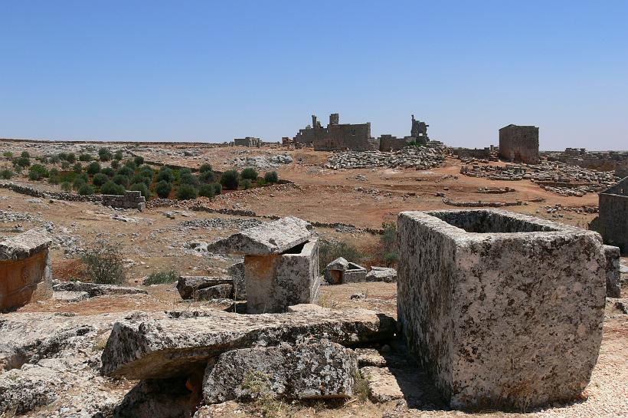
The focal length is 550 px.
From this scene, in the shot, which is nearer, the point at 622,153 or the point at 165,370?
the point at 165,370

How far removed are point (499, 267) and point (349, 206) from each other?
24225 millimetres

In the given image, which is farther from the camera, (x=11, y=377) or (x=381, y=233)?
(x=381, y=233)

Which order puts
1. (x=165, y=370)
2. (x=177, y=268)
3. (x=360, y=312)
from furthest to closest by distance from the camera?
(x=177, y=268)
(x=360, y=312)
(x=165, y=370)

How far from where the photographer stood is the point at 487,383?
3.76 meters

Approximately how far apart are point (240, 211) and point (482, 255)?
21565 millimetres

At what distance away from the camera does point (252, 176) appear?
3547 centimetres

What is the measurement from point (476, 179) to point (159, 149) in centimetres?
3378

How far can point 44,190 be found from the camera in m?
26.5

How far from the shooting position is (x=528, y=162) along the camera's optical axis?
1517 inches

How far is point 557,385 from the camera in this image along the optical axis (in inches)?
152

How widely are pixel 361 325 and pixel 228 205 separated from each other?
78.4ft

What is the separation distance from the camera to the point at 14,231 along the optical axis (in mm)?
17016

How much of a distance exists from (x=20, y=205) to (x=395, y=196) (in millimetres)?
18114

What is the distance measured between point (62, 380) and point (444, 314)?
12.2ft

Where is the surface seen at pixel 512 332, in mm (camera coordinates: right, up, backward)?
(1366, -847, -3746)

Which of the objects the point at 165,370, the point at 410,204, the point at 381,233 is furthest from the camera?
the point at 410,204

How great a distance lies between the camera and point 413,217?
16.3ft

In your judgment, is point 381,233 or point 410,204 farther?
point 410,204

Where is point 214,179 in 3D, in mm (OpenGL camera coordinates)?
(-6382, 1858, -34812)

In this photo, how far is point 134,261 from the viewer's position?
15.3 m

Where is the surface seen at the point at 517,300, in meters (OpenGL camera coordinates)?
(1.39, -0.62, -3.73)

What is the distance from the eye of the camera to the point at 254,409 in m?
3.83
